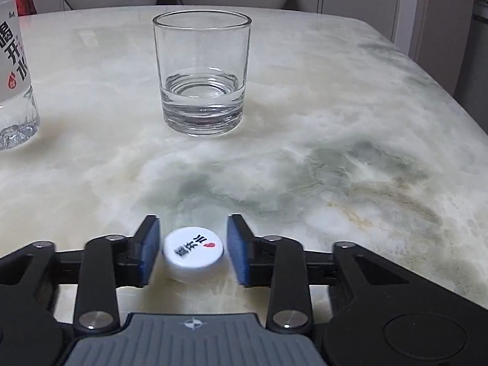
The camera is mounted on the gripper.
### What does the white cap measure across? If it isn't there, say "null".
25 millimetres

